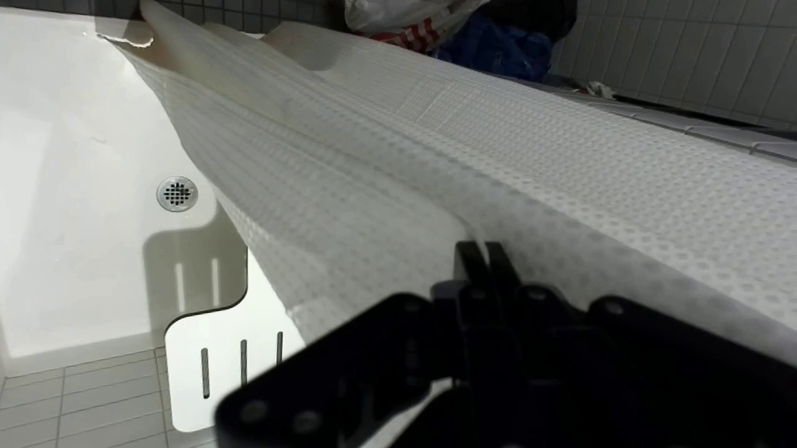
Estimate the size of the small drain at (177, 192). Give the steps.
True size ≈ 11.0 cm
Endpoints: (177, 177), (177, 211)
Size in the image = 211 - 177 = 34 px
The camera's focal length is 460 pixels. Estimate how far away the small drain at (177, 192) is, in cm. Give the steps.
Depth = focal length * true size / size in the image = 460 * 11.0 / 34 = 148.8 cm
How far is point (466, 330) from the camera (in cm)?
10.2
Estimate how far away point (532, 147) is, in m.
0.482
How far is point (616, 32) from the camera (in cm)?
168.4
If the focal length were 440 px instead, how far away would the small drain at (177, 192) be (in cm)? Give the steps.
Depth = focal length * true size / size in the image = 440 * 11.0 / 34 = 142.4 cm
